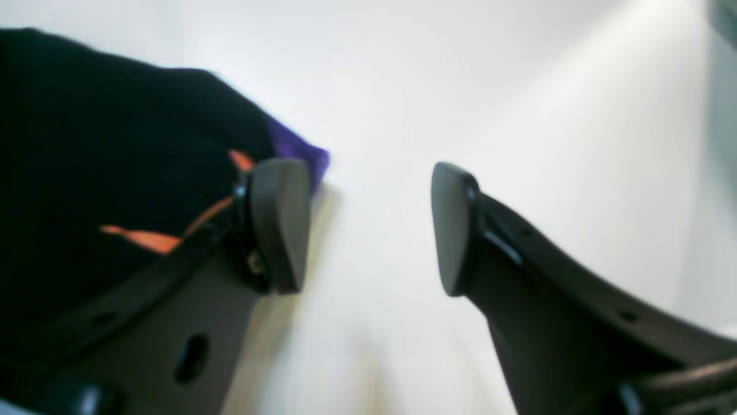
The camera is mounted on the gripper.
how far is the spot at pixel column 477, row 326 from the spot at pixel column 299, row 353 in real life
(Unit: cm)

10.7 centimetres.

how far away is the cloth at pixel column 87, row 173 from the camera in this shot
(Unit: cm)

17.5 centimetres.

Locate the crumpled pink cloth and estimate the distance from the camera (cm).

No crumpled pink cloth in view.

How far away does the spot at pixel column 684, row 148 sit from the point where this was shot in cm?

26.3 centimetres.

